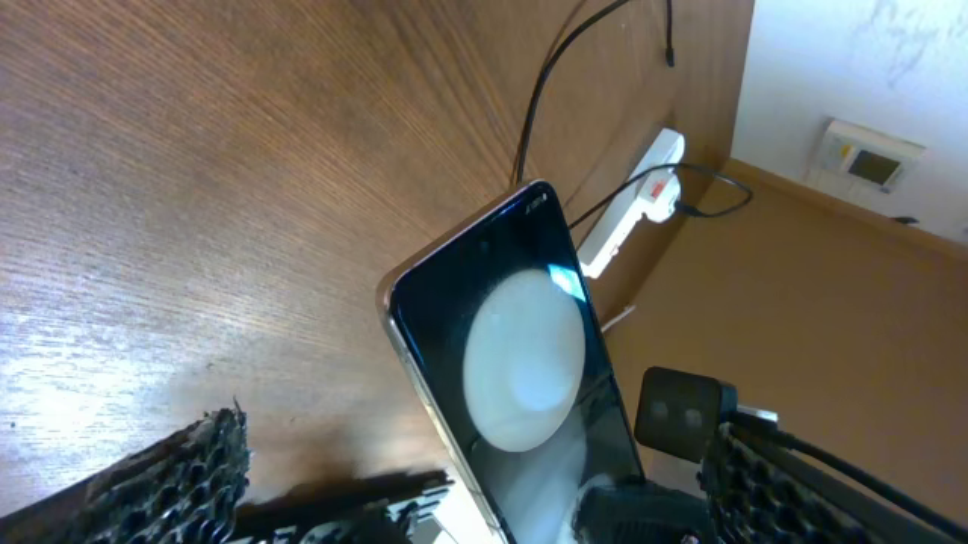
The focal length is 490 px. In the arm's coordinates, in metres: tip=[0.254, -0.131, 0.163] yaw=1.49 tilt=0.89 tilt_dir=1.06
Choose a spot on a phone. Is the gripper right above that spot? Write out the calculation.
Phone: pixel (486, 299)
Going straight down, the gripper lands at: (116, 129)
Offset right in the picture ≈ 0.037 m
Offset up in the picture ≈ -0.011 m
Picture right, in the arm's axes = (cos(yaw), sin(yaw)) = (cos(1.49), sin(1.49)) = (0.081, 0.997)
Picture up, in the arm's axes = (-sin(yaw), cos(yaw)) = (-0.997, 0.081)
Move = offset right × picture right + offset up × picture up = 0.037 × (0.081, 0.997) + (-0.011) × (-0.997, 0.081) = (0.014, 0.036) m
New position = tip + move = (0.254, -0.131) + (0.014, 0.036) = (0.268, -0.095) m
Length of the move = √(0.014² + 0.036²) = 0.039 m
Lined up (within 0.02 m)? 0.039 ≥ 0.02, so no
